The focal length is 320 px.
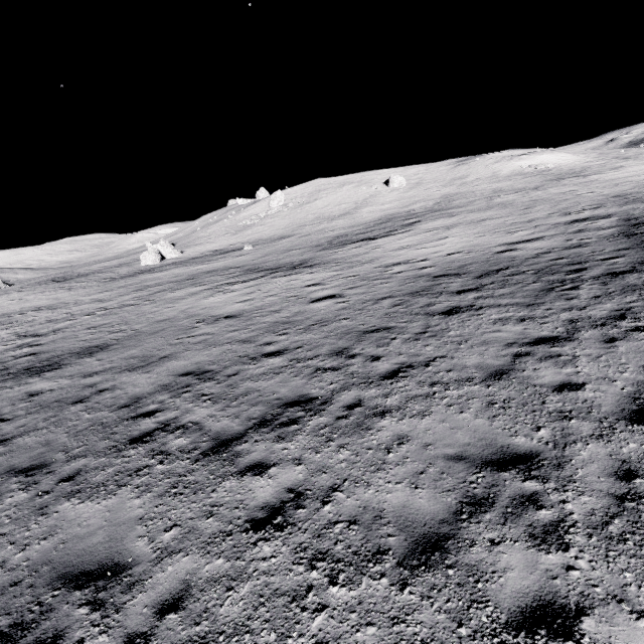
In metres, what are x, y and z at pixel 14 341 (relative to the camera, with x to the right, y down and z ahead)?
(-18.39, 1.17, 19.27)

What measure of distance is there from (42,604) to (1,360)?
17149mm

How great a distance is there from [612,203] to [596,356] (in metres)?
24.4

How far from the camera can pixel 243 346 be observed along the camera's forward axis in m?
11.2

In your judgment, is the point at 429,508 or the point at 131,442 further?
the point at 131,442

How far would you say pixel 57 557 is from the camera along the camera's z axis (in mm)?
4648

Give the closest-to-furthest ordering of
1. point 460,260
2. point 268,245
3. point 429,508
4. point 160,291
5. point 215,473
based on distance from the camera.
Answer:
point 429,508, point 215,473, point 460,260, point 160,291, point 268,245

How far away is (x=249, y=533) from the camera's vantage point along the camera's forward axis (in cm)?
440

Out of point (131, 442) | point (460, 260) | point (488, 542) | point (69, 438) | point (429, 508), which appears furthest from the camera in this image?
point (460, 260)

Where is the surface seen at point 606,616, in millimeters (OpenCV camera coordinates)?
(2576, 2667, 2918)

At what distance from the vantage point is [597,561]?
3.32m

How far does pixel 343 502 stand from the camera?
180 inches

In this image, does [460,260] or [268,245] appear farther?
[268,245]

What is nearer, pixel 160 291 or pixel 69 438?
pixel 69 438

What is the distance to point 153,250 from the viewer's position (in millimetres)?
47719

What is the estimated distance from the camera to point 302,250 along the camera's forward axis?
3142 centimetres

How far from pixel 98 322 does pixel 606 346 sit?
77.4 ft

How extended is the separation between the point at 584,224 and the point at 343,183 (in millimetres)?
56295

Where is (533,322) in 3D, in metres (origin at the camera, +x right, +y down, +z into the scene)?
(5.65, 0.01, 8.59)

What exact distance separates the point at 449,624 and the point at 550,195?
3966 cm

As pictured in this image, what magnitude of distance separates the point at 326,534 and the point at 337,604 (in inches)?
31.3

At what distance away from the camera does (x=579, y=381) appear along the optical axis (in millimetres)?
5992

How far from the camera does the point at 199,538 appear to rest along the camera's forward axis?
14.7 feet
